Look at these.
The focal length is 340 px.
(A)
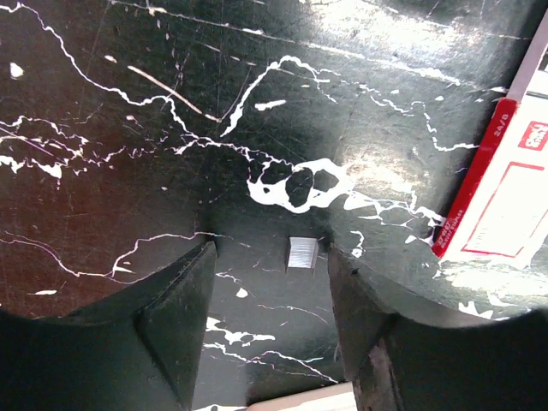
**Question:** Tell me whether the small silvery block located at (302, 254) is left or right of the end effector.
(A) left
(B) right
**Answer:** B

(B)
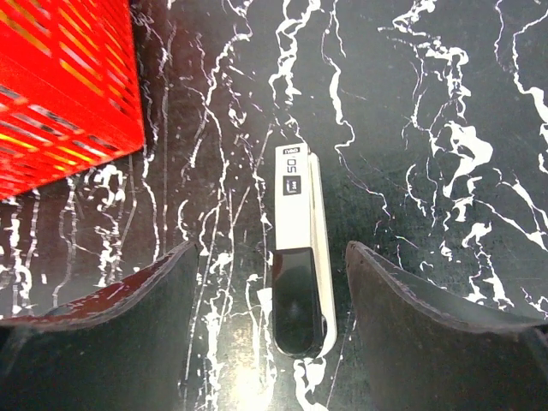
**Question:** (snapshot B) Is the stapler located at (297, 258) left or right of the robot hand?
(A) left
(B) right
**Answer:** B

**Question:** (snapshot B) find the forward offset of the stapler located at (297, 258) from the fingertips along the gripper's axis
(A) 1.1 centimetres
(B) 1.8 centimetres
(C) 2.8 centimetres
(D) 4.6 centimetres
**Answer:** C

